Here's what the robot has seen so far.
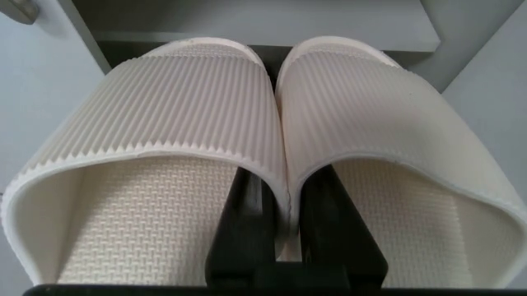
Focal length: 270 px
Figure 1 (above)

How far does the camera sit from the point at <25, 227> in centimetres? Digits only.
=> 11.8
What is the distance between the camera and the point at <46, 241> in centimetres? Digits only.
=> 13.2
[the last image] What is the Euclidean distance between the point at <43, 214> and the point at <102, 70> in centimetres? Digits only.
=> 15.1
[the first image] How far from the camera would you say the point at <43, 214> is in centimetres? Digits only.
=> 12.8
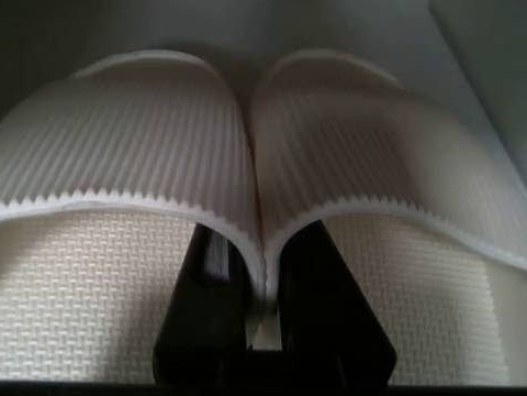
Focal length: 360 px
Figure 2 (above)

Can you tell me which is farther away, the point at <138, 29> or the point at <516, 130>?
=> point at <138, 29>
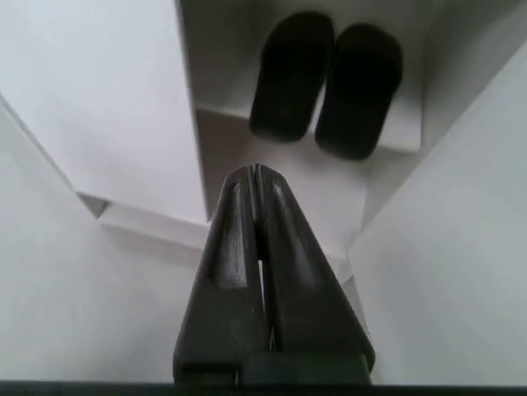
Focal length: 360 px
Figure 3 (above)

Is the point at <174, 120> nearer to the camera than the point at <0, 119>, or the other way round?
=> point at <174, 120>
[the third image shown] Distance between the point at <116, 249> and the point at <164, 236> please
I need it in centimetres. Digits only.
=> 12.7
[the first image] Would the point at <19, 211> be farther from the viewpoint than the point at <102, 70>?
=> no
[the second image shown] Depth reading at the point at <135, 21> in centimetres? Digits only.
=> 26.7
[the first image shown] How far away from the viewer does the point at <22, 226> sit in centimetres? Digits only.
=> 11.6
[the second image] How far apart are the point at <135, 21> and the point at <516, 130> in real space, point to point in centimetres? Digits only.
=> 26.1
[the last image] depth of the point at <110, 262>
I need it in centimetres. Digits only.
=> 84.1
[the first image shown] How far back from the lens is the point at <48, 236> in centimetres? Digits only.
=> 13.2
